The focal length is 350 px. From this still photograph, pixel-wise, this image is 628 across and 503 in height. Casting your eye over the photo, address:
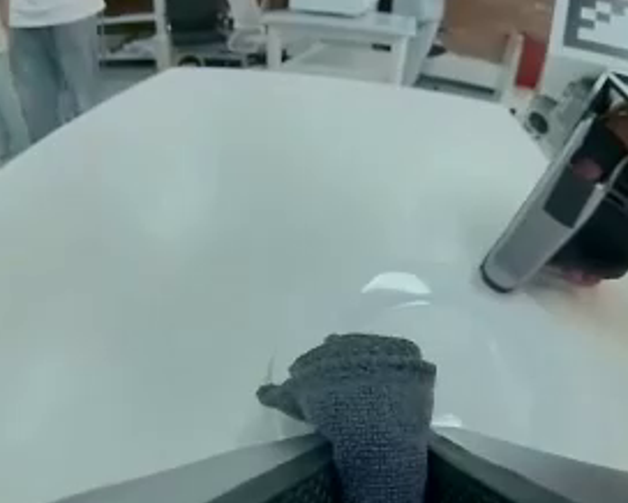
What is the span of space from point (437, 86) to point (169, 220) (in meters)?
4.163

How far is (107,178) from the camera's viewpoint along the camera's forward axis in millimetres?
312

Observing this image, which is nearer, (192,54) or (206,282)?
(206,282)

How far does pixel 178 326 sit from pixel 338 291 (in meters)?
0.101

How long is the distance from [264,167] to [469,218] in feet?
0.666

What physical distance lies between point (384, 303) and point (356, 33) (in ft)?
4.870

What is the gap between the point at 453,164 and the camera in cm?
36.8

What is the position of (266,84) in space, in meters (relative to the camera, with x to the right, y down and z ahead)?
(-0.080, -0.264, 0.531)

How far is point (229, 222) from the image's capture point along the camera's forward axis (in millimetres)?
277

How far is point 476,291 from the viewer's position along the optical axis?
228 mm

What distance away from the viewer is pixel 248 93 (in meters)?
0.496

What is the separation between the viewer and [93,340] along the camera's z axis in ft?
0.622

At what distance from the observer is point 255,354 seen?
0.193m

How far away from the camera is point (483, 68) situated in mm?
3564

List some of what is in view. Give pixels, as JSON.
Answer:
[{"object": "dark grey cloth", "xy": [365, 430]}]

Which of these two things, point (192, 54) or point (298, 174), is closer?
point (298, 174)

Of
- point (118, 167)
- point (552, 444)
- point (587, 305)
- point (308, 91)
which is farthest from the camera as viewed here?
point (308, 91)

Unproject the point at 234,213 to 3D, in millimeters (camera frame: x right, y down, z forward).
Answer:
(-65, -31, 287)
